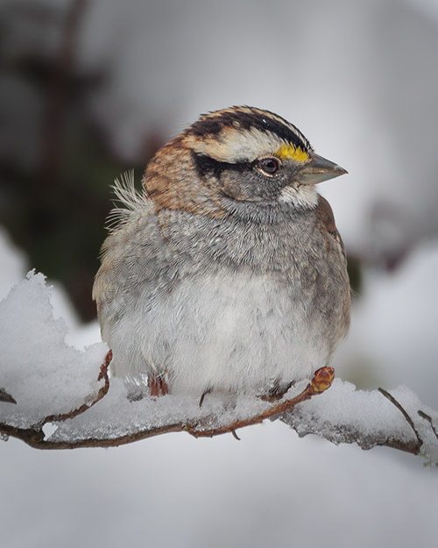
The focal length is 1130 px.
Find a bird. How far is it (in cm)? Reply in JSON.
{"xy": [224, 264], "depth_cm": 17.7}
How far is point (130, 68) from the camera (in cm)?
22.7
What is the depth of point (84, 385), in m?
0.152
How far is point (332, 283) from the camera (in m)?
0.186
